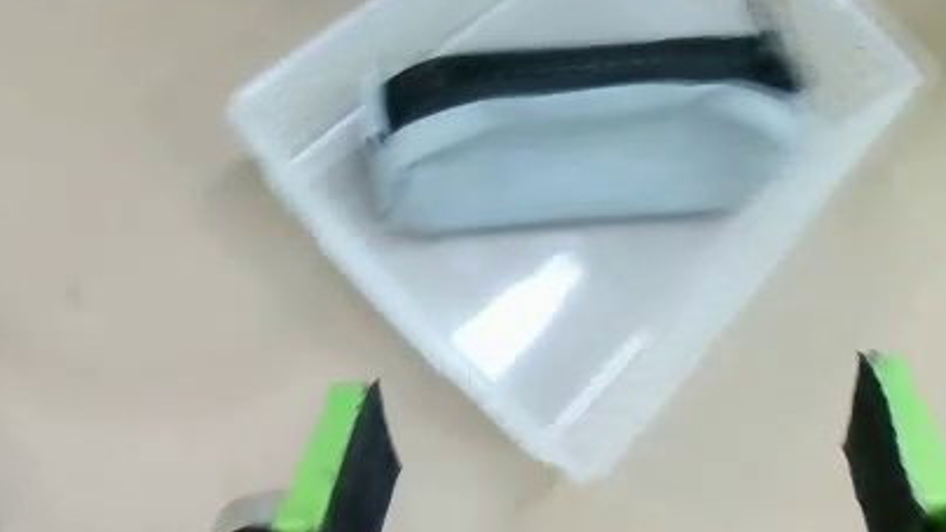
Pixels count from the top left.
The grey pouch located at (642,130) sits 38 cm from the camera.
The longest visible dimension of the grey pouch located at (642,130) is 20 cm.
